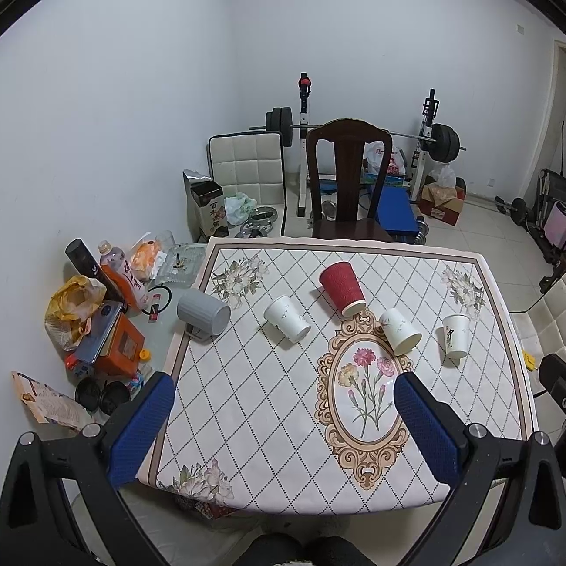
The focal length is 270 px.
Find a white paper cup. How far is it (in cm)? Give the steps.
Position in the image: (287, 318)
Opposite edges: (272, 302), (302, 339)
Apparent size = √((302 − 272)² + (339 − 302)²) = 48 px
Real size ≈ 10.1 cm
Depth = focal length × real size / apparent size = 270 × 10.1 / 48 = 56.8 cm
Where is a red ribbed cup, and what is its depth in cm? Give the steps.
Position in the image: (341, 284)
Opposite edges: (331, 264), (353, 315)
Apparent size = √((353 − 331)² + (315 − 264)²) = 56 px
Real size ≈ 12.8 cm
Depth = focal length × real size / apparent size = 270 × 12.8 / 56 = 61.7 cm
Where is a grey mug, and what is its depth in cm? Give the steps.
Position in the image: (203, 313)
Opposite edges: (176, 305), (227, 326)
Apparent size = √((227 − 176)² + (326 − 305)²) = 55 px
Real size ≈ 12.5 cm
Depth = focal length × real size / apparent size = 270 × 12.5 / 55 = 61.4 cm
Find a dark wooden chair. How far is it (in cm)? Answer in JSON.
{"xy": [345, 174], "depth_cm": 118.7}
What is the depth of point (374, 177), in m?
1.898
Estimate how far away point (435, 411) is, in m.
0.082
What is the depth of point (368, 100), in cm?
169.8
